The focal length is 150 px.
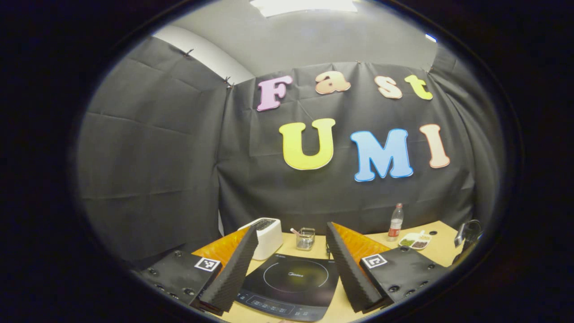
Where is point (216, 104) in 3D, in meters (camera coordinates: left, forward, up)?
(0.639, 1.100, 0.609)

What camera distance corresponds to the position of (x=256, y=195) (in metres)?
0.928

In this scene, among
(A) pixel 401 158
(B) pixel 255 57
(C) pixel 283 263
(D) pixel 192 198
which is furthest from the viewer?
(B) pixel 255 57

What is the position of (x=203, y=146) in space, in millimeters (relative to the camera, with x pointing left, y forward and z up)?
(604, 916, 136)

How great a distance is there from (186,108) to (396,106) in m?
1.469

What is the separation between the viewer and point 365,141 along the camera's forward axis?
727 mm

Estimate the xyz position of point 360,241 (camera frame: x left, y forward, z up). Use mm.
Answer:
(-64, 94, -76)

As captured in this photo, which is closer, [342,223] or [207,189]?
[342,223]

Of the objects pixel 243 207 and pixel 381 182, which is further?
pixel 243 207

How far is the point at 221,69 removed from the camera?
1788 millimetres

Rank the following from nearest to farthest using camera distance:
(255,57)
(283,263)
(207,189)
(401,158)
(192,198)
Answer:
(283,263), (401,158), (192,198), (207,189), (255,57)

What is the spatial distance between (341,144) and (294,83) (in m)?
0.684

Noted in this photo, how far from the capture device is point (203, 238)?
2.300ft

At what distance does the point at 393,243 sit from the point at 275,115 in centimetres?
116.7

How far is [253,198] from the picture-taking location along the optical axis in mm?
933

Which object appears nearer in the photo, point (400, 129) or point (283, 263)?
point (283, 263)

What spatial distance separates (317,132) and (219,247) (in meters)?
0.848

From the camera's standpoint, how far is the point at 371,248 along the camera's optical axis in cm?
7.7

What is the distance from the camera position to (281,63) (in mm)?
2279

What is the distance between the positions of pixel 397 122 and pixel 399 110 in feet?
0.369

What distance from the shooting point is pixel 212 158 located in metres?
0.973

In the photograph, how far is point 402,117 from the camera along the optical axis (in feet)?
2.141

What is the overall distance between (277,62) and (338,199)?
3035 mm
